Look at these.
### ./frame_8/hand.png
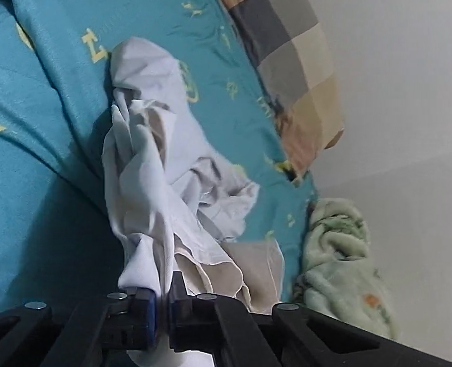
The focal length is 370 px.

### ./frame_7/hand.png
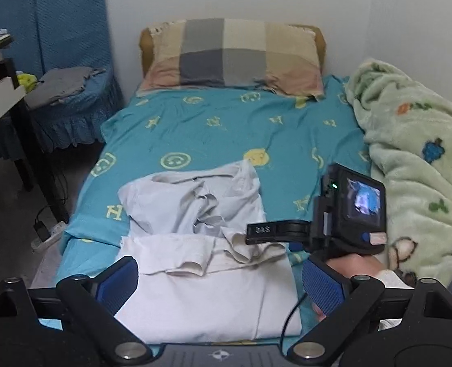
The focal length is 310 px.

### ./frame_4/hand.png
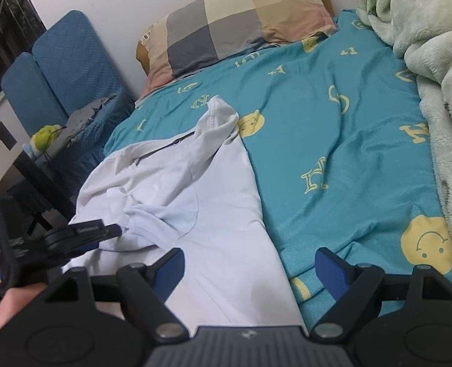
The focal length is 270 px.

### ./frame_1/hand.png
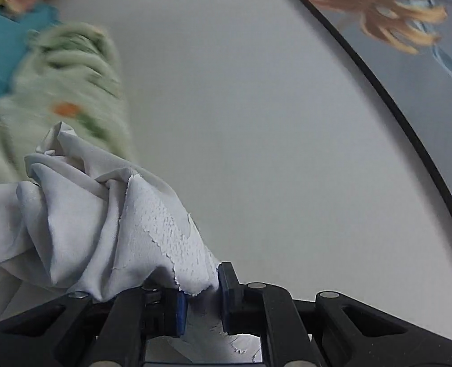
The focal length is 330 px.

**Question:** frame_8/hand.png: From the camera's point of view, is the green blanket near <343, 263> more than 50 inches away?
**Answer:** No

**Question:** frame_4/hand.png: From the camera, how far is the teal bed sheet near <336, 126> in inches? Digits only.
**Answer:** 15.2

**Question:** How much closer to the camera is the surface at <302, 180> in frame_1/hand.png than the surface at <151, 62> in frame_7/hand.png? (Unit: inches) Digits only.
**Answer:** 22.9

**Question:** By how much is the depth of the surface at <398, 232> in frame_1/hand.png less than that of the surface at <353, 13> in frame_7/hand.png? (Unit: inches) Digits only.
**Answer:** 27.4

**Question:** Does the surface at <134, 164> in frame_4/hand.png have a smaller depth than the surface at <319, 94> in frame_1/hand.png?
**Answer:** Yes

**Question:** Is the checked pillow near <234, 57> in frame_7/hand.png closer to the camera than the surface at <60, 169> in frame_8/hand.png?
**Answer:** No

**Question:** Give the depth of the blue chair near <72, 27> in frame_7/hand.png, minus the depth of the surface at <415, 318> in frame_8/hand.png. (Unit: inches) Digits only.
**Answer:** 8.4

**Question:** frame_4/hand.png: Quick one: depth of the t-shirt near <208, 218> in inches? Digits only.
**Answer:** 12.7

